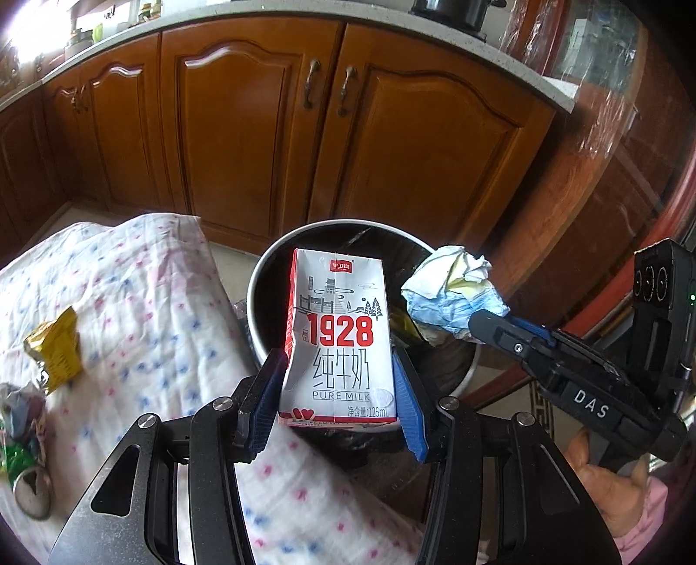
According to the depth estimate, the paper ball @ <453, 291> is 16.7 cm from the camera.
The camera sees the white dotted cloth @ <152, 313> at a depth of 18.3 cm.
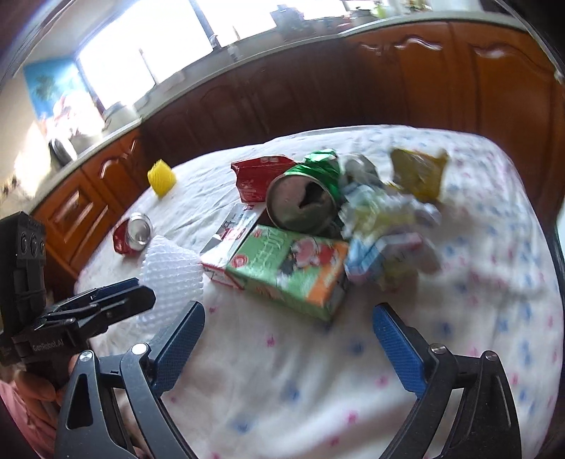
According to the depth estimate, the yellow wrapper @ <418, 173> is 15.6 cm from the camera.
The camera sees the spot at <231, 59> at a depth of 120.1 cm.
